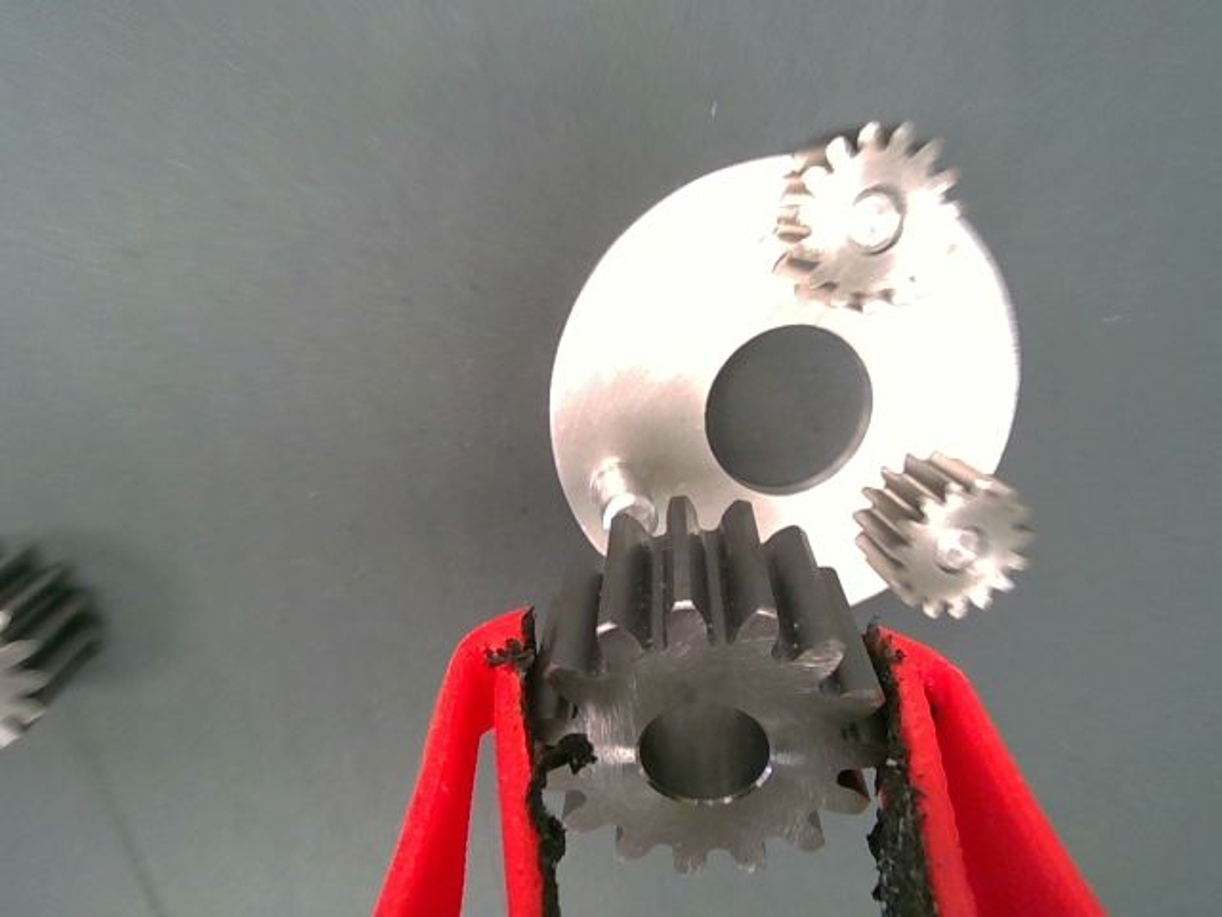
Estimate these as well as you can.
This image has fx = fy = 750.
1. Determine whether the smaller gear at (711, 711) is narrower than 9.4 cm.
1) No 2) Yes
2
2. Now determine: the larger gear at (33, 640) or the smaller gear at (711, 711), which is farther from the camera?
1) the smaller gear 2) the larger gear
2
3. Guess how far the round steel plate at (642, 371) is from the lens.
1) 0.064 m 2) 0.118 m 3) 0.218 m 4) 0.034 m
3
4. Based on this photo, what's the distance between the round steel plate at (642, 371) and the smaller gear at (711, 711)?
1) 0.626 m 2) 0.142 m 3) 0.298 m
2
